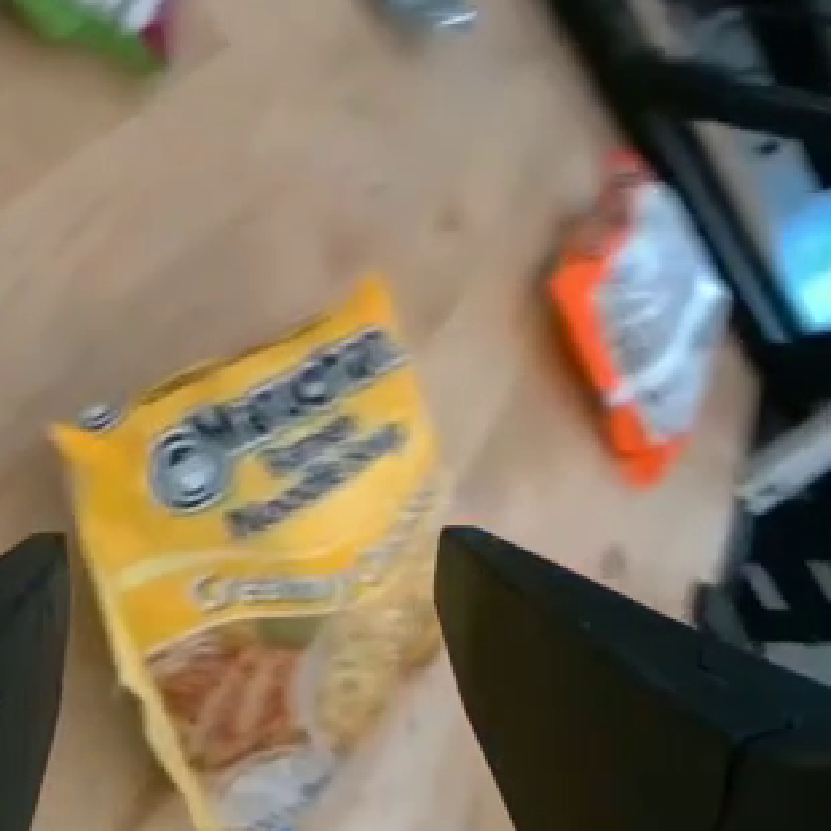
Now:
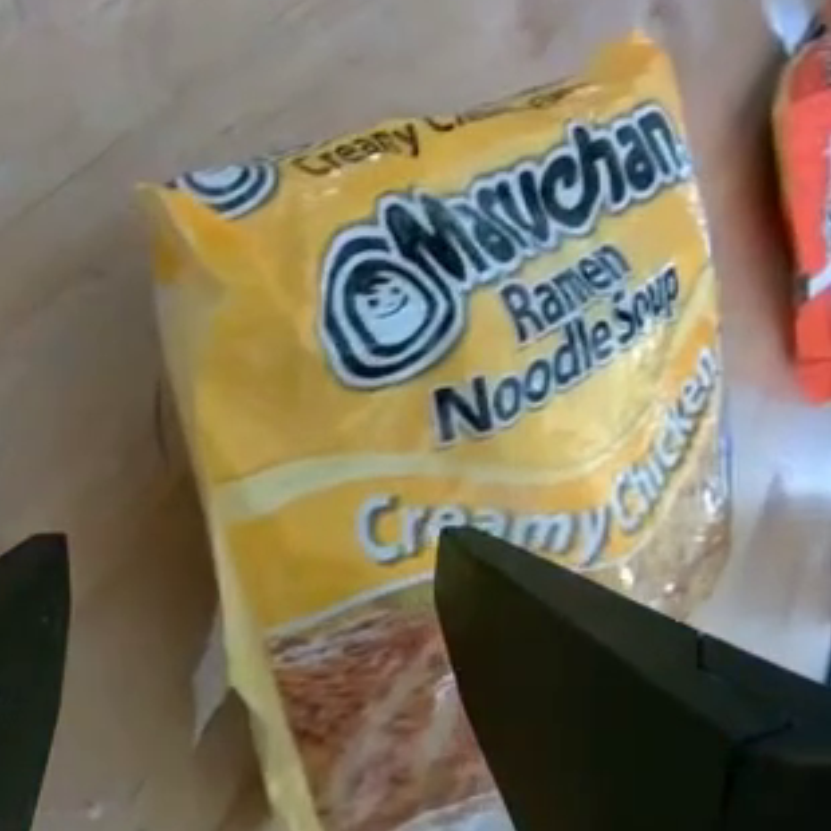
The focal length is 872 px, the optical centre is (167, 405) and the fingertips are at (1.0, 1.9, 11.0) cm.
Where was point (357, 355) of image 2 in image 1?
[176, 497]
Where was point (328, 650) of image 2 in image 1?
[181, 660]
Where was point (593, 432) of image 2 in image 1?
[338, 527]
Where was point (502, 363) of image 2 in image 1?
[267, 492]
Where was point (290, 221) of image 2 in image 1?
[132, 431]
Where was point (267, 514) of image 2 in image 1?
[138, 586]
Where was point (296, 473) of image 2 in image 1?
[151, 563]
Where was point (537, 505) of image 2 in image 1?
[304, 571]
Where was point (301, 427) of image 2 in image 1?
[149, 539]
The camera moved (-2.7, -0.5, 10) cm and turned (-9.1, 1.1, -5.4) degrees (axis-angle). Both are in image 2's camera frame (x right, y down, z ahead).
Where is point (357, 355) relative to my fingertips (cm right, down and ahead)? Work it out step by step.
Match in image 1: (176, 497)
Lens distortion: small
With the camera's turn undone = (176, 497) rotated by (9.1, -1.1, 5.4) degrees = (157, 358)
Shift in x = 157 - 357 = -200 px
Pixels from centre = 157 - 167 = -10 px
Depth = (focal length * move right - pixels from centre * move ahead) / shift = (872 * (-2.7) - (-10) * 10) / (-200) = (-2354.4 - (-100)) / (-200) = -2254.4 / (-200) = 11.3 cm
Right of the camera = (x - centre x) * depth / focal length = (357 - 167) * 11.3 / 872 = 2.5 cm
Down from the camera = (y - centre y) * depth / focal length = (355 - 405) * 11.3 / 872 = -0.6 cm
From the fingertips = (right, down, depth) - fingertips = (2.5, -0.6, 11.3) - (1.0, 1.9, 11.0) = (1.5, -2.5, 0.3) cm
If I closed now, would that point be between the fingertips? no
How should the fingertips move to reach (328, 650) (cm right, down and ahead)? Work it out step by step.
Match in image 1: (181, 660)
Lens distortion: small
With the camera's turn undone = (181, 660) rotated by (9.1, -1.1, 5.4) degrees = (147, 515)
Shift in x = 147 - 328 = -181 px
Pixels from centre = 147 - 167 = -20 px
Depth = (focal length * move right - pixels from centre * move ahead) / shift = (872 * (-2.7) - (-20) * 10) / (-181) = (-2354.4 - (-200)) / (-181) = -2154.4 / (-181) = 11.9 cm
Right of the camera = (x - centre x) * depth / focal length = (328 - 167) * 11.9 / 872 = 2.2 cm
Down from the camera = (y - centre y) * depth / focal length = (650 - 405) * 11.9 / 872 = 3.3 cm
From the fingertips = (right, down, depth) - fingertips = (2.2, 3.3, 11.9) - (1.0, 1.9, 11.0) = (1.2, 1.4, 0.9) cm
If I closed now, would that point be between the fingertips? maybe
